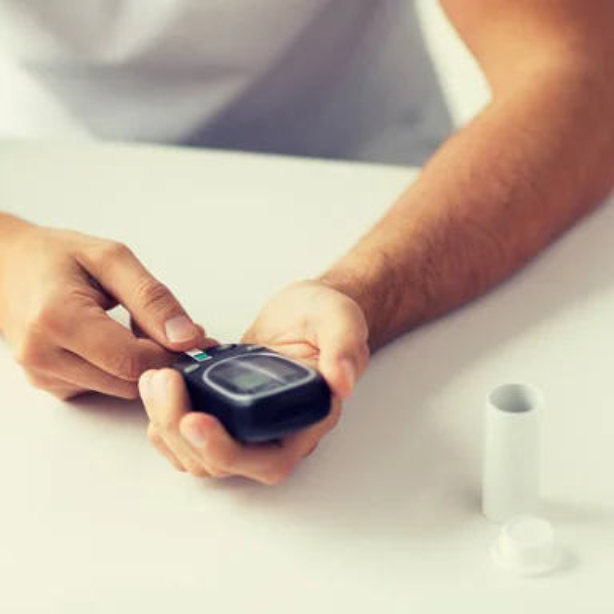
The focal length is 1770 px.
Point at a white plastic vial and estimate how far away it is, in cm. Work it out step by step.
Pixel: (512, 451)
Edge pixels: (504, 522), (515, 384)
Size in the image = sqrt((515 - 504)^2 + (522 - 384)^2) = 138 px
Actual size ≈ 6.5 cm
Distance = focal length * actual size / size in the image = 1770 * 6.5 / 138 = 83.4 cm
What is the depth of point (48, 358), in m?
0.932
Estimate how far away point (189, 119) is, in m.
1.337
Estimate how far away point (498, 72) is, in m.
1.133
